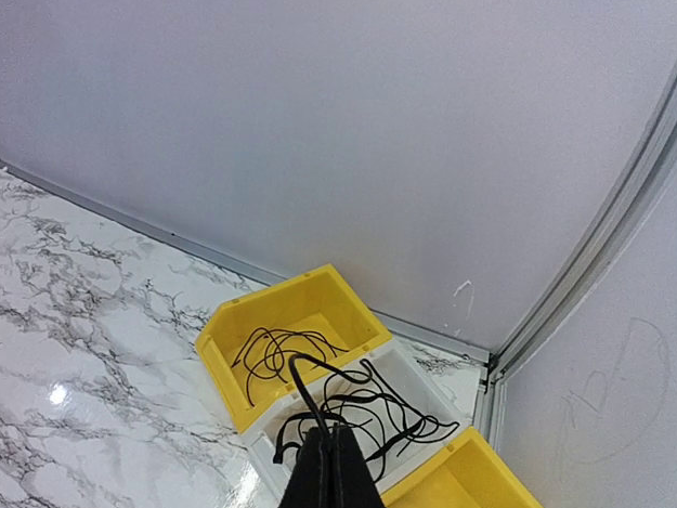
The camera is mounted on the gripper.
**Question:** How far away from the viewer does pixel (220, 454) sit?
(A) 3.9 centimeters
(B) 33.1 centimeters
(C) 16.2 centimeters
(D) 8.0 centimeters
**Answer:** (B)

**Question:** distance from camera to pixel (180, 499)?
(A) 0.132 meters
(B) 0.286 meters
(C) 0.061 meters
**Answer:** (B)

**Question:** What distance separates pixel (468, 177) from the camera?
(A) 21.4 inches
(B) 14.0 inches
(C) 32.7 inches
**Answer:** (B)

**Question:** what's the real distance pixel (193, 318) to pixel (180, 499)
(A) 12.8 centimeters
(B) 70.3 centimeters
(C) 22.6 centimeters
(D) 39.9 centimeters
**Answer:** (C)

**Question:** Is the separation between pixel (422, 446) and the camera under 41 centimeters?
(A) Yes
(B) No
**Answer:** (A)

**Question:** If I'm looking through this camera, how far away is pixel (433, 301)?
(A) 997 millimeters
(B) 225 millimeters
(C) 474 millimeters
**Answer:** (C)

